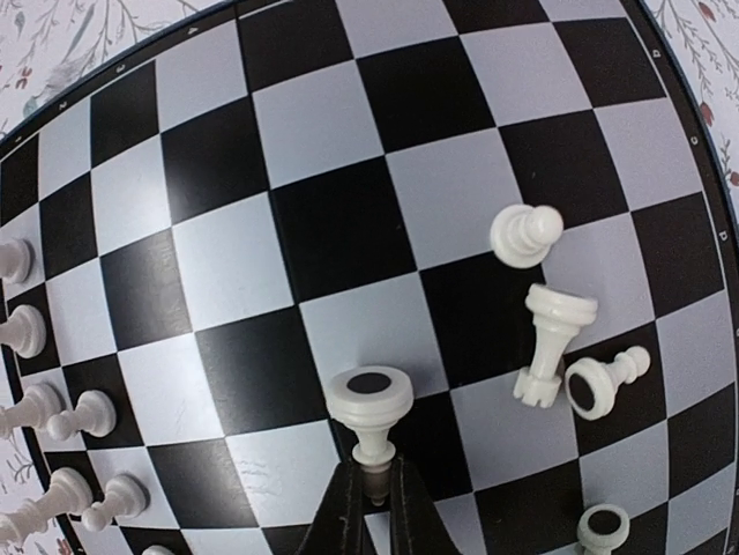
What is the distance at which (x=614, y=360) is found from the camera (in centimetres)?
9.2

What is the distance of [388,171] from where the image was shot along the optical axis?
0.327 feet

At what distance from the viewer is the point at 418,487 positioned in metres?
0.077

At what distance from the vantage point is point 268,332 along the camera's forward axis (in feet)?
0.332

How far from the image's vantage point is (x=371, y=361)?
9.9 cm

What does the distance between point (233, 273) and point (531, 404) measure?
0.083 m

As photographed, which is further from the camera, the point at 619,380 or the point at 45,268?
the point at 45,268

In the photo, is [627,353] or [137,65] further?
[137,65]

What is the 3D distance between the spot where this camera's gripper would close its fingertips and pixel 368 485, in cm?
0.6

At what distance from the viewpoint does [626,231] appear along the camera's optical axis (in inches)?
3.67

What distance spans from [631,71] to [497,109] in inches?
2.01

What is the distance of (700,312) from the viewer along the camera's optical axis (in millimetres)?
90

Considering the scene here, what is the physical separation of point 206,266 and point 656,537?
17.0 cm

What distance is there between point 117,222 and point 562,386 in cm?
14.1

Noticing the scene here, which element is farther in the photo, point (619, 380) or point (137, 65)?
point (137, 65)

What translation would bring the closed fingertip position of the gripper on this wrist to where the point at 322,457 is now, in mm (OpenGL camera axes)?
(-15, 3, -6)

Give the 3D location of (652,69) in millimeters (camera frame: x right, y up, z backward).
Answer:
(91, 66, -93)

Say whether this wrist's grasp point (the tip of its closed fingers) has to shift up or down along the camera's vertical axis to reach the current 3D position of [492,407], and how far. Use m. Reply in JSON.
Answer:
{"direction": "up", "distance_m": 0.018}

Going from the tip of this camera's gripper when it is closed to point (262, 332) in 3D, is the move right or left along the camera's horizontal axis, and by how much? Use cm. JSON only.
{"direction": "left", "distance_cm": 3.0}

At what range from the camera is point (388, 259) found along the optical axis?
99 mm

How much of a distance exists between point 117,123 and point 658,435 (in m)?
0.202

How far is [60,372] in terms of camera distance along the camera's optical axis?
0.355 ft

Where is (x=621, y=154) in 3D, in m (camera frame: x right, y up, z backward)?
(0.072, 0.034, -0.094)

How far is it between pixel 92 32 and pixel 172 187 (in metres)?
0.120

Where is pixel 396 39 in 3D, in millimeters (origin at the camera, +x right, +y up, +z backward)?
(7, 68, -101)
